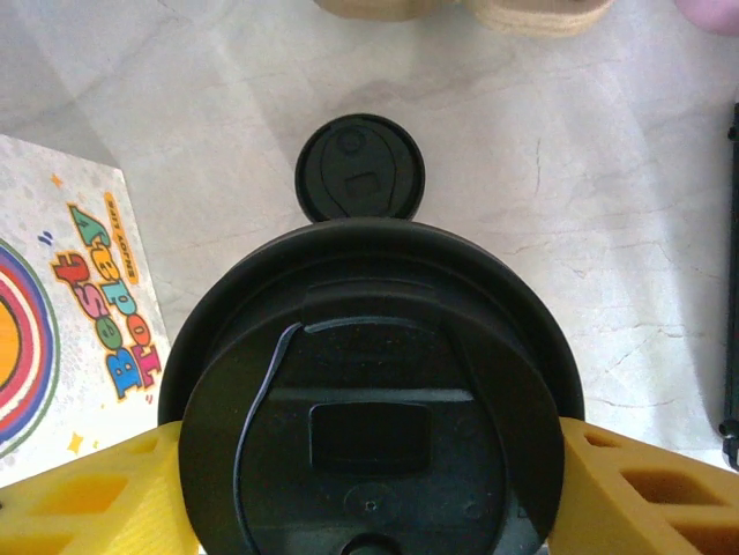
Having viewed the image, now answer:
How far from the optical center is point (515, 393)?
0.075 m

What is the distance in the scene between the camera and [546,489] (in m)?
0.080

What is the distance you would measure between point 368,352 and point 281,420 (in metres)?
0.019

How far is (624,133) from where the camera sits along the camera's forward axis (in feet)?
1.157

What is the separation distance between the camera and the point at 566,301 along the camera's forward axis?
1.199 feet

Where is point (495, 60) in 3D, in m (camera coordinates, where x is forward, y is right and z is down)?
(0.352, 0.103, -0.170)

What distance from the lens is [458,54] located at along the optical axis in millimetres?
353

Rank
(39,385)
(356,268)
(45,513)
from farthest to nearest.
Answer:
(39,385) → (356,268) → (45,513)

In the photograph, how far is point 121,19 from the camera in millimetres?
361

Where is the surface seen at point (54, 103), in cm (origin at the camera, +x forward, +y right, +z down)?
(36.9, -25.4, -14.4)

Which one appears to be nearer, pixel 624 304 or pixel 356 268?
pixel 356 268

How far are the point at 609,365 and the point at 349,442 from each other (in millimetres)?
357

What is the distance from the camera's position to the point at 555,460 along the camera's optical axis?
80 mm

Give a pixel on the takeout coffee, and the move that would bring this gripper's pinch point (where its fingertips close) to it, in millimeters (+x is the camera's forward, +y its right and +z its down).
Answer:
[370, 393], offset (-17, -1, -16)

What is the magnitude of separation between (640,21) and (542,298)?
8.87 inches

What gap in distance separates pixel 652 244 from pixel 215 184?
13.99 inches

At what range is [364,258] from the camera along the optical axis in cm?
8.8

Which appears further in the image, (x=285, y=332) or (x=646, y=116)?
(x=646, y=116)
